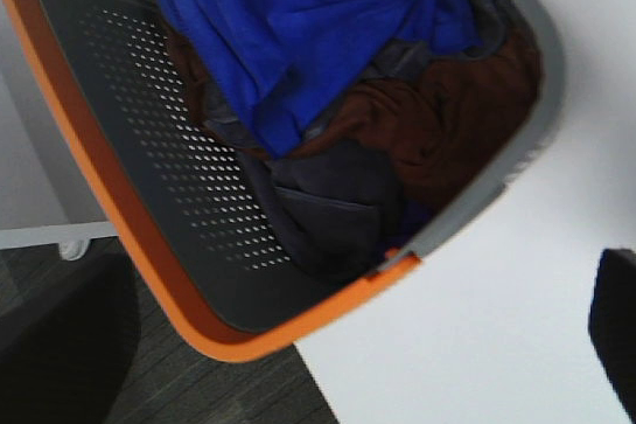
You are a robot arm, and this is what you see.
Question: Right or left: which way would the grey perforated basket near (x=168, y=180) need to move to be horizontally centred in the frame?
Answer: Right.

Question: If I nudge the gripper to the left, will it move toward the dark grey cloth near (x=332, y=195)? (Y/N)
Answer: Y.

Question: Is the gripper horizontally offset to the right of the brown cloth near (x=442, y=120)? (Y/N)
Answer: N.

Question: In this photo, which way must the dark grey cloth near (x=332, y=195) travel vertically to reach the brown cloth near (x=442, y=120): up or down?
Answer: Up.

